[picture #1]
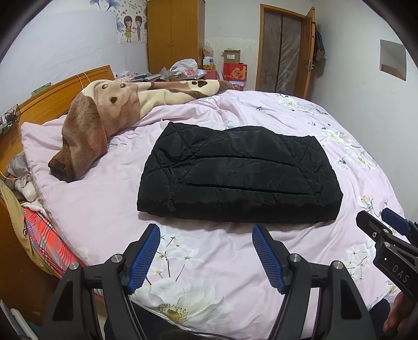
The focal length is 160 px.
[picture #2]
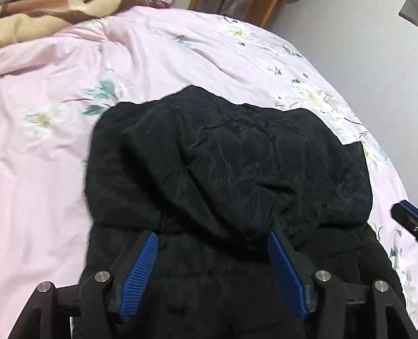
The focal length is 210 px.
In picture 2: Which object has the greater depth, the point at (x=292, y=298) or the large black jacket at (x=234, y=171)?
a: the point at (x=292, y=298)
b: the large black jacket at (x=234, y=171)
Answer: b: the large black jacket at (x=234, y=171)
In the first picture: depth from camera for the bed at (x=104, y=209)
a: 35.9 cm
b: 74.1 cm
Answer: a: 35.9 cm
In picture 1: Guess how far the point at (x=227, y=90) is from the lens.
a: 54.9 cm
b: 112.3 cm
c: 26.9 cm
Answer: b: 112.3 cm
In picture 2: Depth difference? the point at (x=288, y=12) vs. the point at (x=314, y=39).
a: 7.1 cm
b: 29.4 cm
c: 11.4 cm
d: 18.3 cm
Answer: b: 29.4 cm
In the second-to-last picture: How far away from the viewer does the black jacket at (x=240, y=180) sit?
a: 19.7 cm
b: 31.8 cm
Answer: b: 31.8 cm
